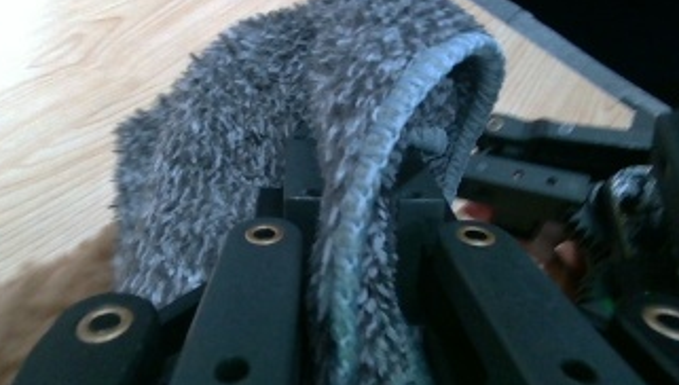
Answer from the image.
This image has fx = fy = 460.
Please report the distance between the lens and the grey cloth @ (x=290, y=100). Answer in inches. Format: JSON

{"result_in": 5}

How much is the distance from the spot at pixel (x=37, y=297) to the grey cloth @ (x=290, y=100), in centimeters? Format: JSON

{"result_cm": 15}

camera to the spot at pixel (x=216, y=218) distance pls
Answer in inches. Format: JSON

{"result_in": 5}

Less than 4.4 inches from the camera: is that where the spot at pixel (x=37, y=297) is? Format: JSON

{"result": false}

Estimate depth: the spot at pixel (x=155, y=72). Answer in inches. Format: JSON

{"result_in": 10}

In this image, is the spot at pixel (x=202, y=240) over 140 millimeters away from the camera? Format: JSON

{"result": false}

